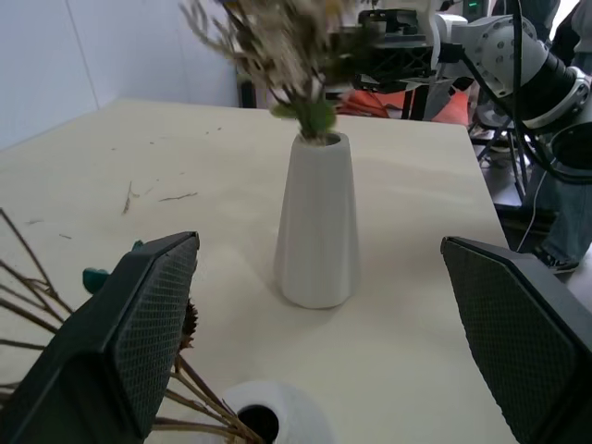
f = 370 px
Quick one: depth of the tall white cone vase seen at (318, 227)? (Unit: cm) 28.2
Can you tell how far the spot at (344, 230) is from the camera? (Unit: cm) 28.6
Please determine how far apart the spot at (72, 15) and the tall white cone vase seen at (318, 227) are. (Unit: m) 0.734
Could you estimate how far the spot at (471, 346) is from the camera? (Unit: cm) 8.8
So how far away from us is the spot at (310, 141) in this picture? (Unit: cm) 26.5
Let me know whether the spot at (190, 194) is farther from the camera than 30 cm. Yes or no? yes
